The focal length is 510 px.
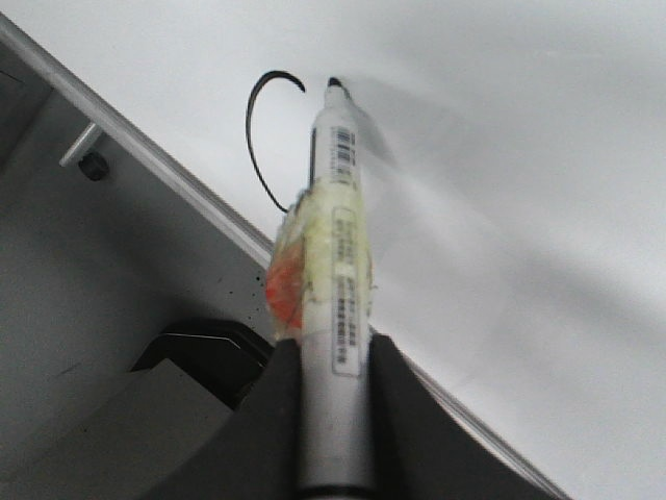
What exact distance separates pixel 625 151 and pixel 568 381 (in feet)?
0.31

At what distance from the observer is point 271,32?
0.18m

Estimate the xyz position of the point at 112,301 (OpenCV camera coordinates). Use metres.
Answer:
(-0.526, 0.147, 1.203)

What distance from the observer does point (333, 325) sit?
0.340 feet

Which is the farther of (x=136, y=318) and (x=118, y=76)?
(x=136, y=318)

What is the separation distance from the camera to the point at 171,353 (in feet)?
3.30

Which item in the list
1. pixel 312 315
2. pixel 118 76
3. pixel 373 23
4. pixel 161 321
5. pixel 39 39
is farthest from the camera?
pixel 161 321

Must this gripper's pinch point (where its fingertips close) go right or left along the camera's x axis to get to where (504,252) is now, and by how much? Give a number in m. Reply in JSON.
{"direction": "right", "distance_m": 0.054}

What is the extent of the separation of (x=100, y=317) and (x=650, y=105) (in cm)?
127.5

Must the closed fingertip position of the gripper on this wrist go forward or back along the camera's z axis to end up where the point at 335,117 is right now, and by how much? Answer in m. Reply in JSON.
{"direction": "forward", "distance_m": 0.033}

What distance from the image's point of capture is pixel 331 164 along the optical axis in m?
0.14

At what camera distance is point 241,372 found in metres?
1.01

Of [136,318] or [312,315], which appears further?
[136,318]

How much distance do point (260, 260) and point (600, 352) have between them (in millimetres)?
165

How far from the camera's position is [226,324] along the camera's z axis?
1133 millimetres

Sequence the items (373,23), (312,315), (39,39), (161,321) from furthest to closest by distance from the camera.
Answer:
1. (161,321)
2. (39,39)
3. (373,23)
4. (312,315)

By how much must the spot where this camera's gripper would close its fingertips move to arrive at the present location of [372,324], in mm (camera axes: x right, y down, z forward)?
(16, 10, 131)

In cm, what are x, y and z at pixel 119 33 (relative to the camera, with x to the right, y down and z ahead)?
(-10.0, -9.4, 23.6)

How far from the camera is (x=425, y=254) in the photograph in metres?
0.19

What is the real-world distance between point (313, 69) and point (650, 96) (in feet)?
0.34

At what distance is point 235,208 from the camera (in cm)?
26.5

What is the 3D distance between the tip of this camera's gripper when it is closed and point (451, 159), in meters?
0.08

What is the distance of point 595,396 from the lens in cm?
17.9

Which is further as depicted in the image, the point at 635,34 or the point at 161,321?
the point at 161,321

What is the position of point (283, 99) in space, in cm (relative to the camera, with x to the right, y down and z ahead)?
(-2.0, -5.3, 19.4)

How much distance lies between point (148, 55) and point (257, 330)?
958 mm

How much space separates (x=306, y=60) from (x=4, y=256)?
4.436 feet
